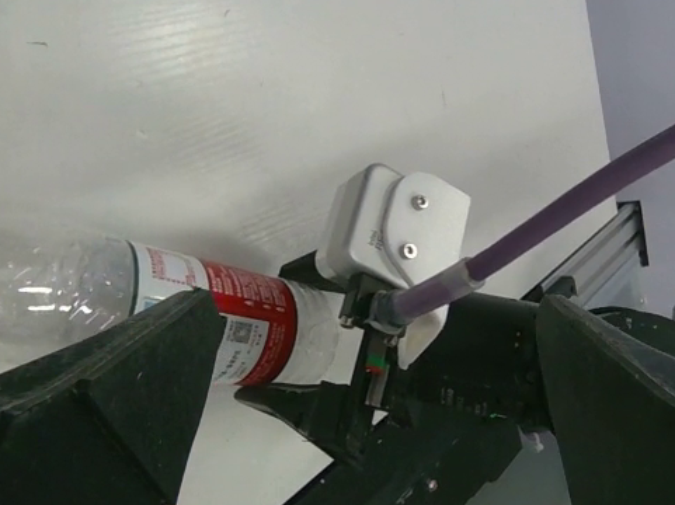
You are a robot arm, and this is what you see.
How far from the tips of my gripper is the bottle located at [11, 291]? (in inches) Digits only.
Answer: 7.2
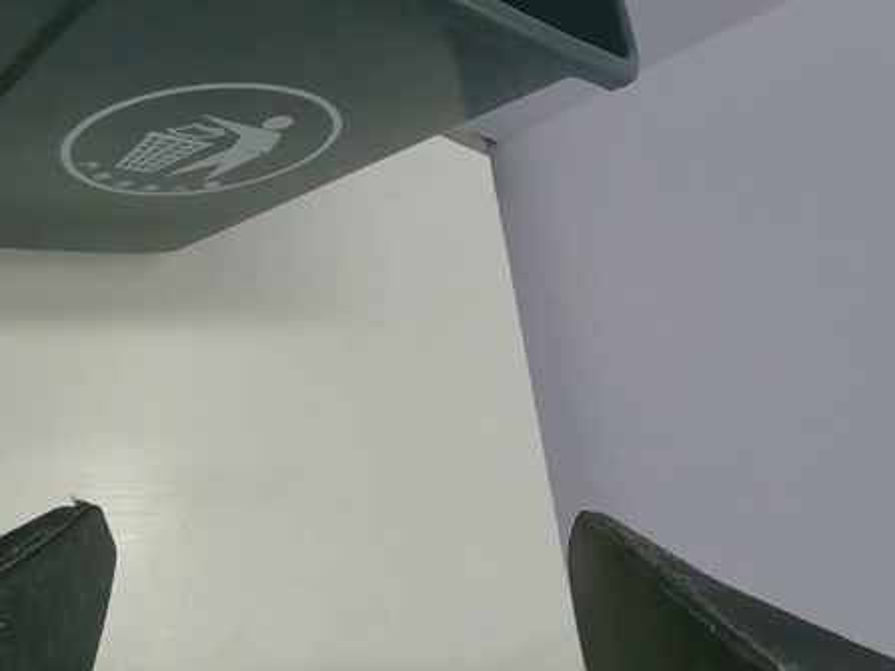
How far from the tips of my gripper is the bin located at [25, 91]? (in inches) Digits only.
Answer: 10.2
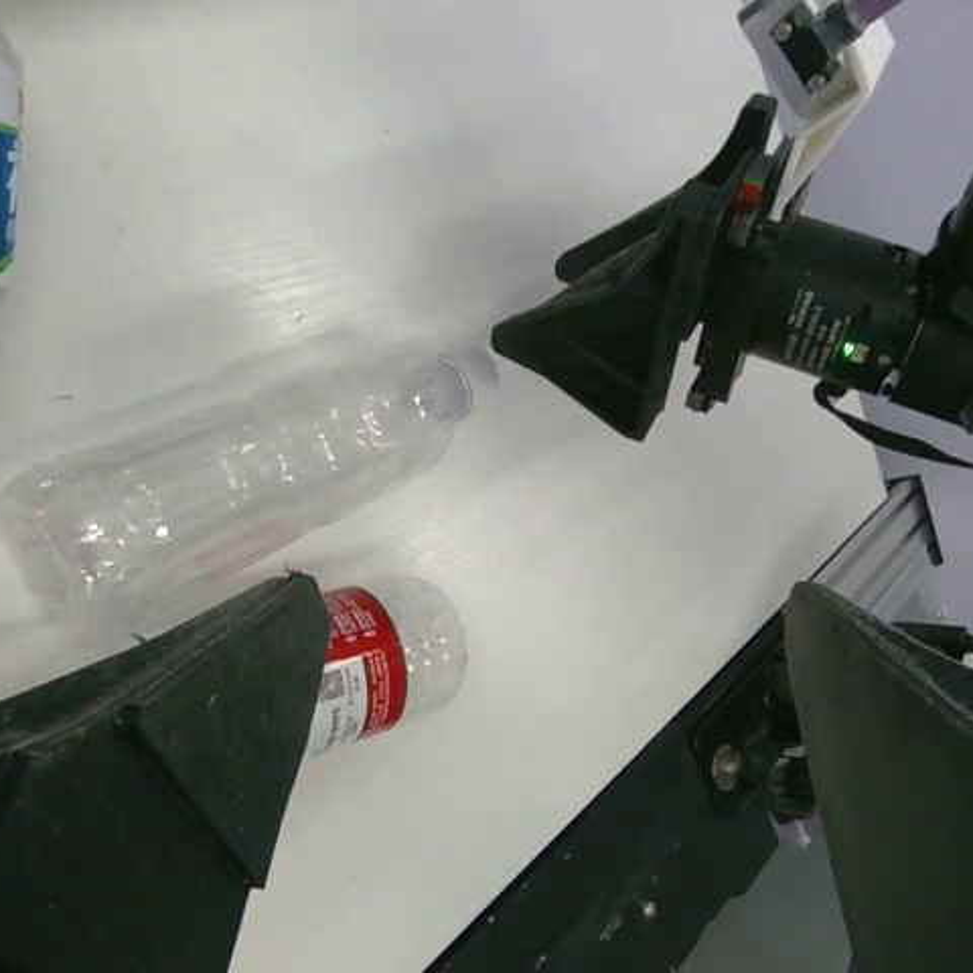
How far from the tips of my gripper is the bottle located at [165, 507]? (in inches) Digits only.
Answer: 10.3
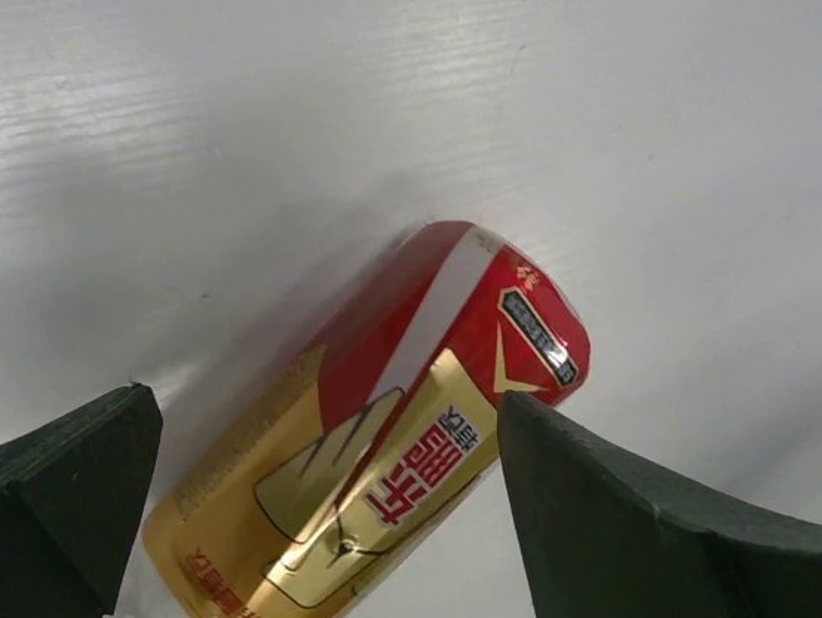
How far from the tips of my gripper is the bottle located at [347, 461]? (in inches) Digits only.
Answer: 1.4
